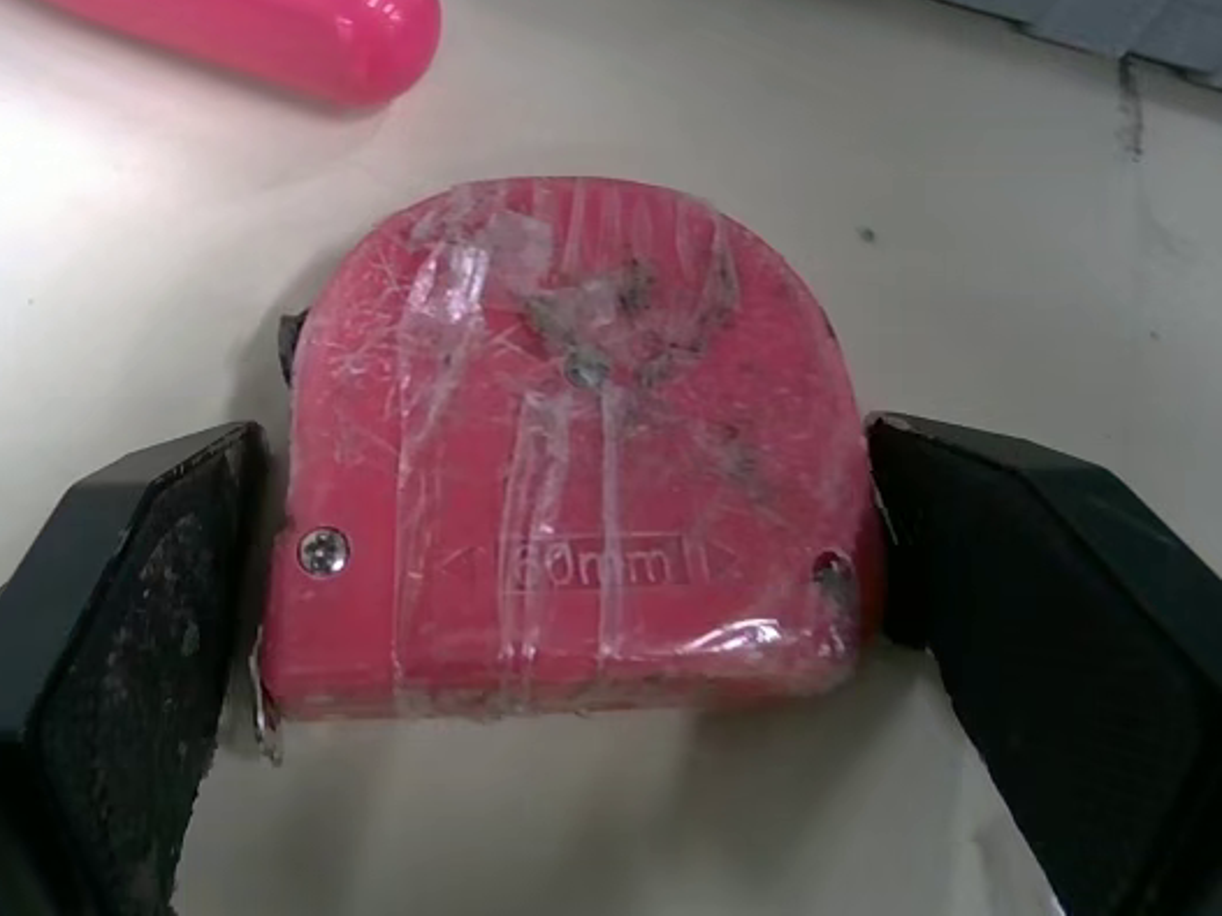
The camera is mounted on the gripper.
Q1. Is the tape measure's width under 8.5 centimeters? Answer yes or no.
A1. yes

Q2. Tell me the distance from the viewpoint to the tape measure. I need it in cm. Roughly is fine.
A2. 8 centimeters

